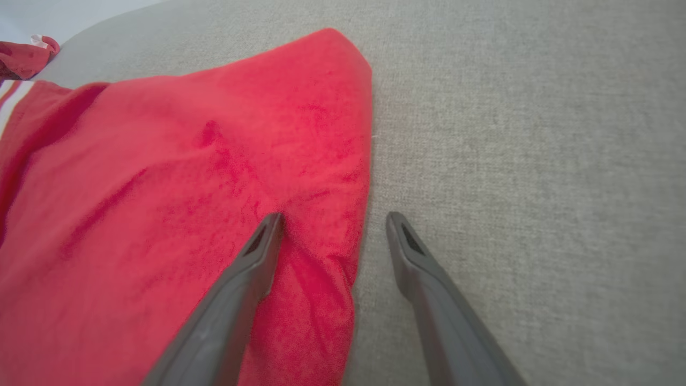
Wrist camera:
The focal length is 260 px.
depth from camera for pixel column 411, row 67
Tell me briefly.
The range from the camera to pixel column 411, row 67 is 13.0 centimetres.
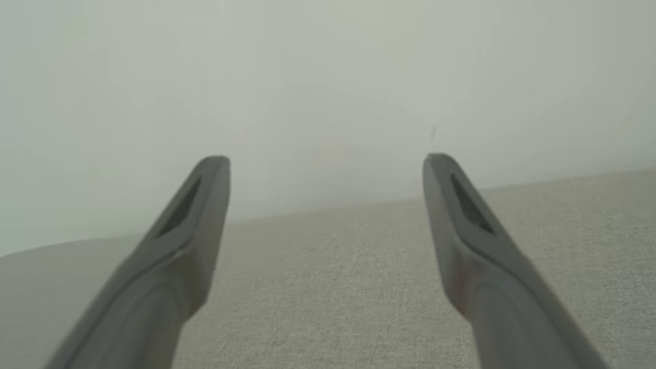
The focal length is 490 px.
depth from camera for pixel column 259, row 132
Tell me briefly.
The range from the camera to pixel column 259, row 132 is 60.0 centimetres.
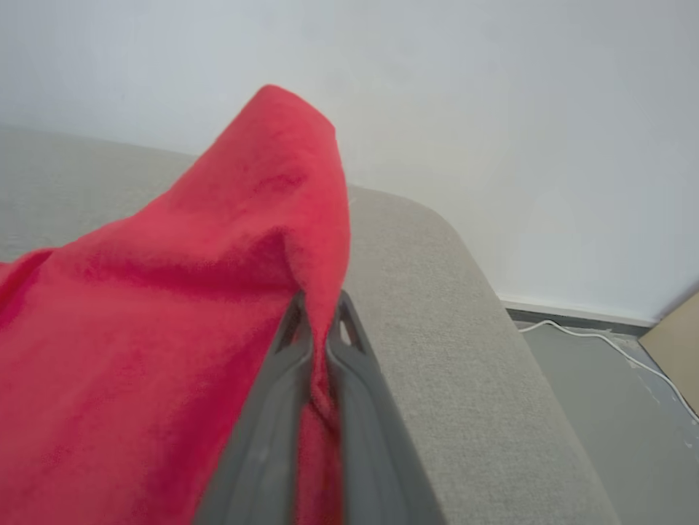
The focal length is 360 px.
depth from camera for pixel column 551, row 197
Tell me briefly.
The range from the camera to pixel column 551, row 197 is 66.5 centimetres.
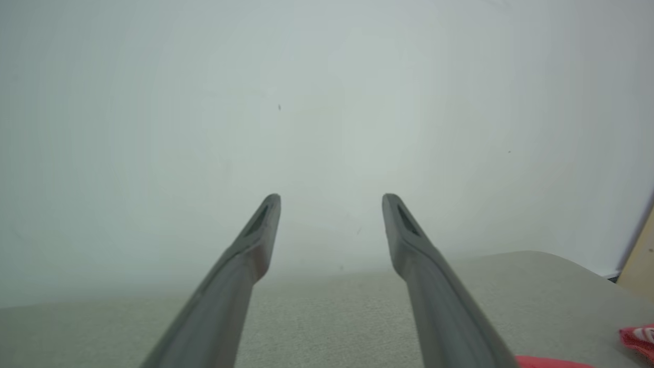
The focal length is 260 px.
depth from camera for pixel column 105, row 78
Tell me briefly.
The range from the camera to pixel column 105, row 78 is 34.2 centimetres.
